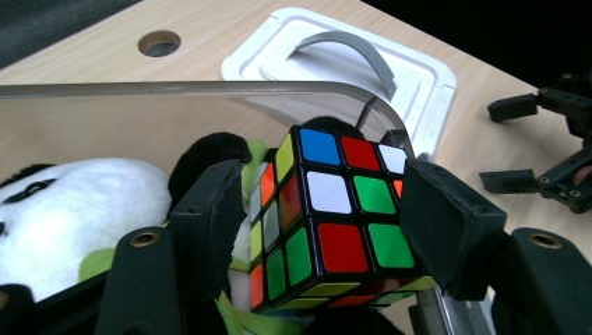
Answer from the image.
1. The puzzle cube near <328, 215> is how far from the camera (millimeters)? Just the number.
88
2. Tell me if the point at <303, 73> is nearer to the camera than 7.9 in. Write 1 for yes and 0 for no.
0
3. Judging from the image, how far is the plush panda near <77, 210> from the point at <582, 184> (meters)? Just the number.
0.325
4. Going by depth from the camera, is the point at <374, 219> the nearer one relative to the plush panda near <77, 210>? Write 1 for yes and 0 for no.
1
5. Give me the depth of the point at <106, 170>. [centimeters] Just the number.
13.7
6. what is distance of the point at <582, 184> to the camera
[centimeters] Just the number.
22.9
